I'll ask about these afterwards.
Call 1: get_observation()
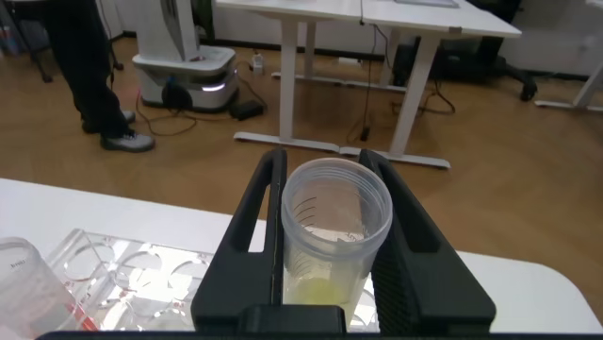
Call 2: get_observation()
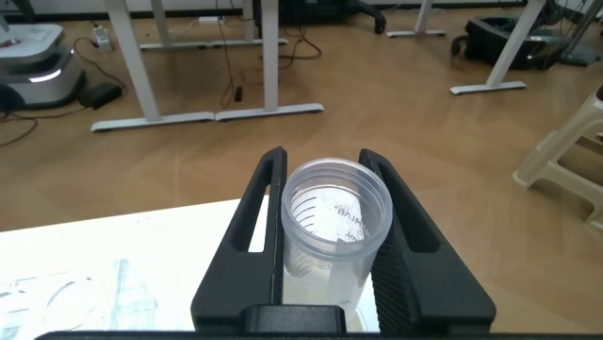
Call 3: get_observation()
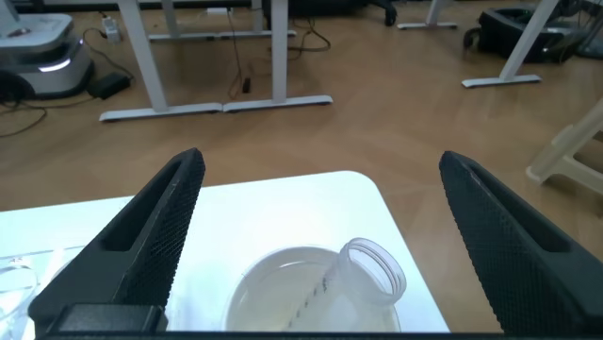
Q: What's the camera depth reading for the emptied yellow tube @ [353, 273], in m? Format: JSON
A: {"answer_m": 0.14}
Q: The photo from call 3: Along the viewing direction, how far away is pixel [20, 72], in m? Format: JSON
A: {"answer_m": 1.50}
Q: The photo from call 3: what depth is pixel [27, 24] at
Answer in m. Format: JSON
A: {"answer_m": 1.57}
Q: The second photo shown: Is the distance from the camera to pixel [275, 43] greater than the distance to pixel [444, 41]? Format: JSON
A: {"answer": false}
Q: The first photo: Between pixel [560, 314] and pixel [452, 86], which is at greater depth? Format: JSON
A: {"answer": "pixel [452, 86]"}
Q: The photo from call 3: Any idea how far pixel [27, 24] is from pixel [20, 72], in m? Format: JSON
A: {"answer_m": 0.29}
